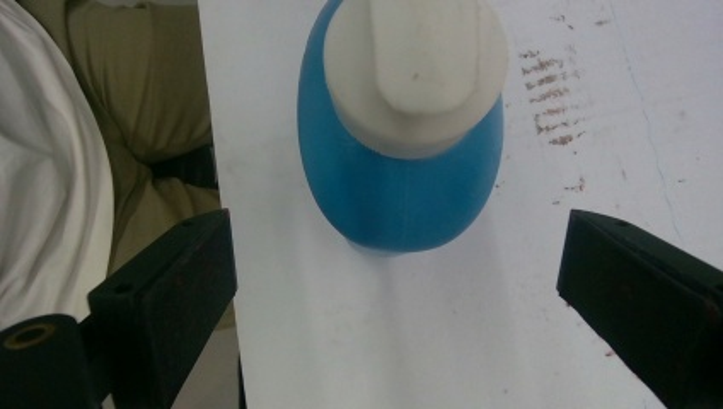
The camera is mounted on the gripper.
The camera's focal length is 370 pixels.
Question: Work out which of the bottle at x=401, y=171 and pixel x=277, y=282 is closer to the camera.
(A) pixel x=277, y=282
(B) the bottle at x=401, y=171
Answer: B

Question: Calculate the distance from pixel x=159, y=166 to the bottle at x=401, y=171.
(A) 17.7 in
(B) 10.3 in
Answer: A

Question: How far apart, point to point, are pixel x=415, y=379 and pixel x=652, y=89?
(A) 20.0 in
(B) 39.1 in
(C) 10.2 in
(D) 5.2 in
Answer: C

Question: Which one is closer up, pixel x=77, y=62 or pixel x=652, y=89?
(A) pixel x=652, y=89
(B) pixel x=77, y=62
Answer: A

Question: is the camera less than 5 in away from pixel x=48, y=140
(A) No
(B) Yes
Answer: A

